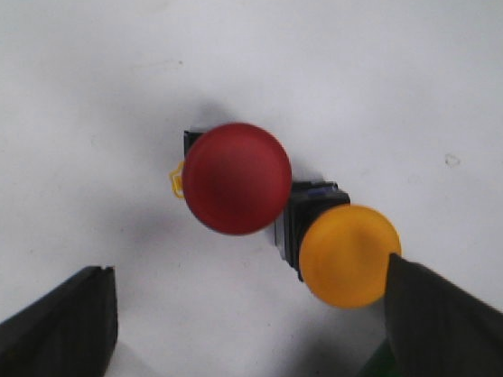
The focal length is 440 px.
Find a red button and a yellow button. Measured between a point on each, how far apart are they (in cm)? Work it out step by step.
Red button: at (237, 175), depth ~ 15.1 cm
Yellow button: at (349, 243), depth ~ 16.1 cm
Offset in the image plane ~ 4.7 cm
Depth offset = 16.1 - 15.1 = 1.0 cm
Distance = sqrt(offset in the image plane**2 + depth offset**2) = sqrt(4.7**2 + 1.0**2) = 4.8 cm
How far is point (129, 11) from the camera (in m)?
0.207
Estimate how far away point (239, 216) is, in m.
0.154
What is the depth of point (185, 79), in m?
0.216
